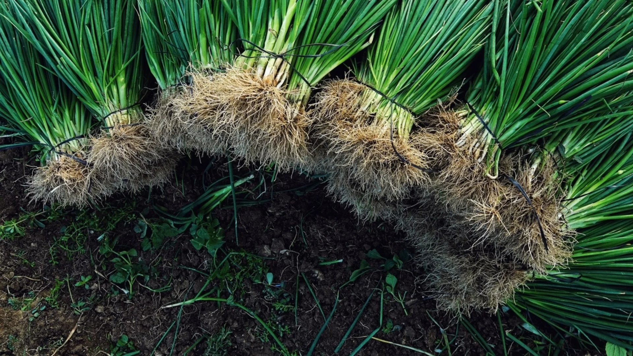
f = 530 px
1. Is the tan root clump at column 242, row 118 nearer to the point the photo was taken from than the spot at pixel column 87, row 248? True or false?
True.
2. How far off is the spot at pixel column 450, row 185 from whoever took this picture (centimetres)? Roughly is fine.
Approximately 64 centimetres.
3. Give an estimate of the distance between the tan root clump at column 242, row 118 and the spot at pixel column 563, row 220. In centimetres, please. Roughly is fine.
Approximately 42 centimetres.
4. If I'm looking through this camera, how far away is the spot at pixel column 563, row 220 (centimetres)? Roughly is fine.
Approximately 67 centimetres.
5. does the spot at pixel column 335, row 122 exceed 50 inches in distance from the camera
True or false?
False.
